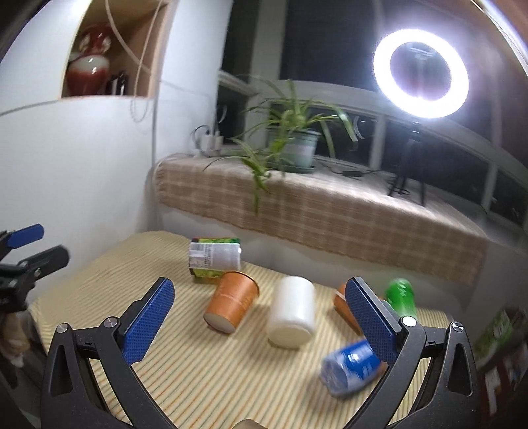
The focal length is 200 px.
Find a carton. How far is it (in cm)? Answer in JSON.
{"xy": [214, 261], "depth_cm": 35.6}
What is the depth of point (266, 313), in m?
0.326
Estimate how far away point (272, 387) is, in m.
0.196
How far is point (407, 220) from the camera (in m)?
0.329
